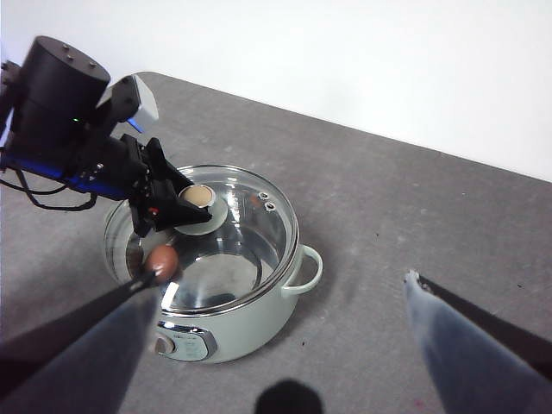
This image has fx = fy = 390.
[request] Suppose I mirror this picture across its horizontal axis. Would the round knob at 164,342 then appear on the right or left?
[reply] Left
[request] From the wrist camera's view, if the gripper slides left, is it moving toward or away from the round knob at 164,342?
[reply] Toward
[request] Is the egg at 161,260 farther from the left or right edge of the photo?
[reply] Right
